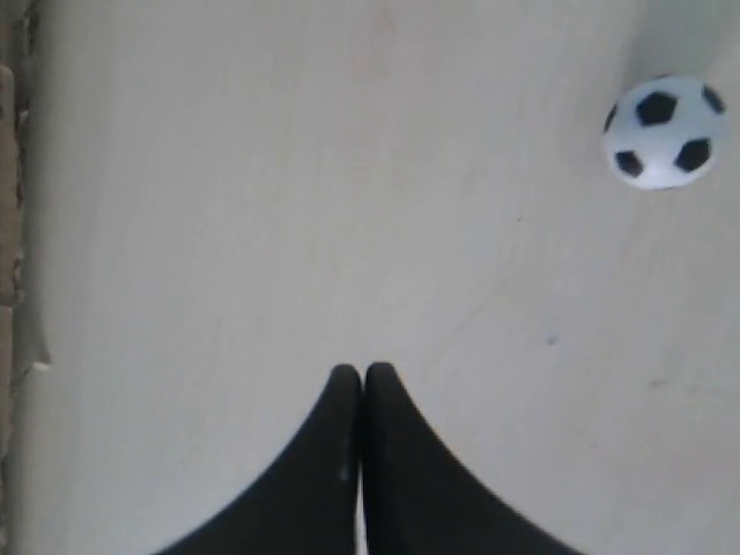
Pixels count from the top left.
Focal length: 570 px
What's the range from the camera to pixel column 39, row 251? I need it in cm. 22.5 cm
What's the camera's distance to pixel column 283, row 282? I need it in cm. 22.6 cm
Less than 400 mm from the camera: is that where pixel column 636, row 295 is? yes
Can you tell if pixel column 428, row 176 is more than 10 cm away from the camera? yes
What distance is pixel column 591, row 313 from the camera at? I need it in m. 0.228 m
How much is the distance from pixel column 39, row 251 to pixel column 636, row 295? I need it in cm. 23.4 cm
